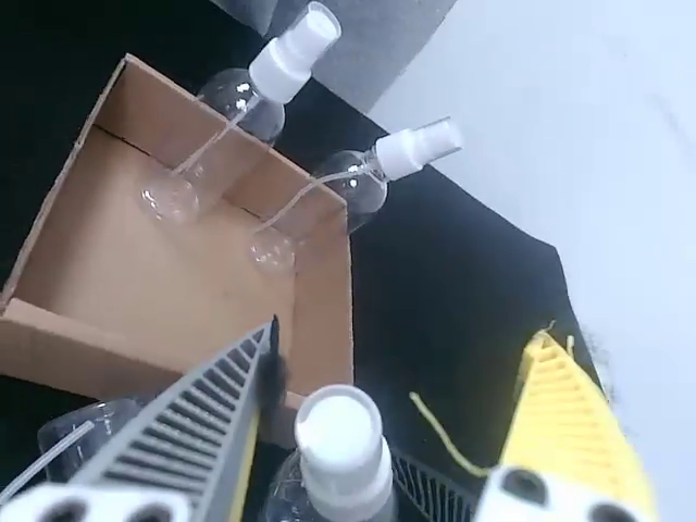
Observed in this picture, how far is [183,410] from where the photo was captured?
3.73 inches

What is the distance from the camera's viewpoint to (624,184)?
0.812m

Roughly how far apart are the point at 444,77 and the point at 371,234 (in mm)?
344

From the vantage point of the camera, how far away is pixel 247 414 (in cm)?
10.2

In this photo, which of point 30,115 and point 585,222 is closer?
point 30,115

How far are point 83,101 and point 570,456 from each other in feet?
1.019

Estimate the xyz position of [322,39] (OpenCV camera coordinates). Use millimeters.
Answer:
(-6, -92, 212)

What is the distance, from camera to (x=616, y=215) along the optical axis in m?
0.824

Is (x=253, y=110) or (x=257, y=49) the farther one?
(x=257, y=49)

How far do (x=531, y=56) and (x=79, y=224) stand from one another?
0.676m

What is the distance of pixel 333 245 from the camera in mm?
332

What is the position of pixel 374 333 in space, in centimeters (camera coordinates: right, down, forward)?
(2.9, 5.9, 36.9)

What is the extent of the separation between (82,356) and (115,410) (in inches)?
1.11

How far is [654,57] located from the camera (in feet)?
2.538

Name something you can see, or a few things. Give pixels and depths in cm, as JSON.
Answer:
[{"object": "plain whitish wall", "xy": [587, 131], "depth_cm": 78.8}]

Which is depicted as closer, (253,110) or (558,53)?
(253,110)

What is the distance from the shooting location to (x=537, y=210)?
0.804 meters

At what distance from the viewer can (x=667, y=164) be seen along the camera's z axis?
0.783m
